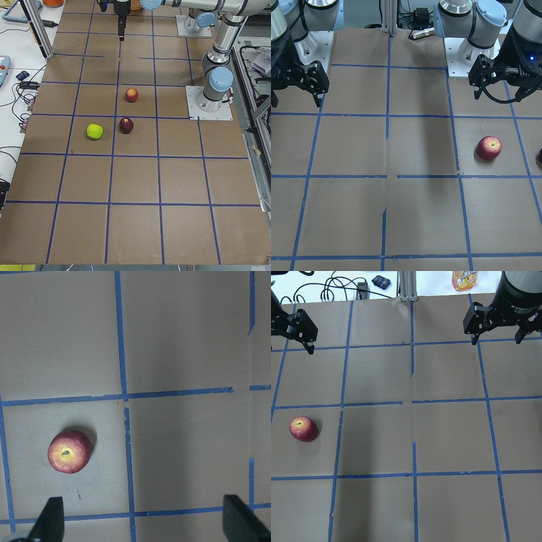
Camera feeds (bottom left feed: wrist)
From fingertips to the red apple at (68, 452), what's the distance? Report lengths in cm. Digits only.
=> 30.7
